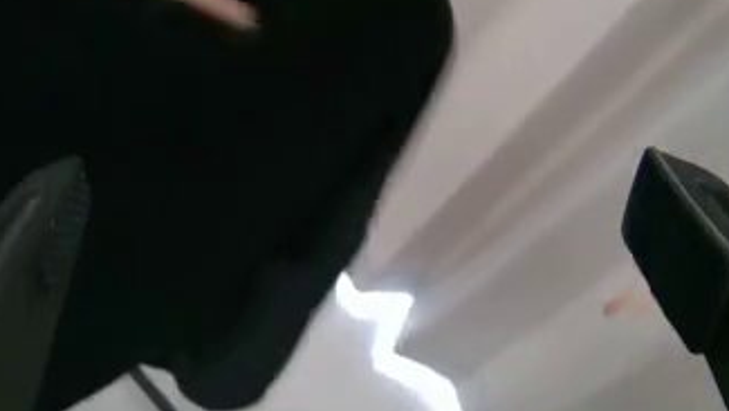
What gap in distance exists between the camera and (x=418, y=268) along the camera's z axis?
51.14 inches

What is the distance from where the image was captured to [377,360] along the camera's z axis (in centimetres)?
133.2

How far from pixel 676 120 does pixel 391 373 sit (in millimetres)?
652

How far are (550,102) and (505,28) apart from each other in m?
0.124

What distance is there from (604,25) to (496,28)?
5.95 inches

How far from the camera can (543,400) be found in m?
1.242

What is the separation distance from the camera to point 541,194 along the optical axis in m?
1.122

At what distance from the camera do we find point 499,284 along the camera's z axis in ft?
3.959

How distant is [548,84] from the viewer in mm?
1051

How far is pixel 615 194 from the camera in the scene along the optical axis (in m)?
1.053

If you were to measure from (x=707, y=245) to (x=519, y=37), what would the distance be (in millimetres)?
909

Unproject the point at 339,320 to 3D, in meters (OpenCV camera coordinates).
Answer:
(-0.048, 0.208, 1.340)

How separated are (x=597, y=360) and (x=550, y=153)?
339 millimetres

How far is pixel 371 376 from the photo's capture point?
1310mm

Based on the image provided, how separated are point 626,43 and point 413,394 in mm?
705

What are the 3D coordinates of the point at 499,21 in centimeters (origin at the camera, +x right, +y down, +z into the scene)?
(19.1, -26.5, 105.7)

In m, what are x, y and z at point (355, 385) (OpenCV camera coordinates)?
(-0.018, 0.313, 1.282)

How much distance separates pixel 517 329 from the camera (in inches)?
48.09
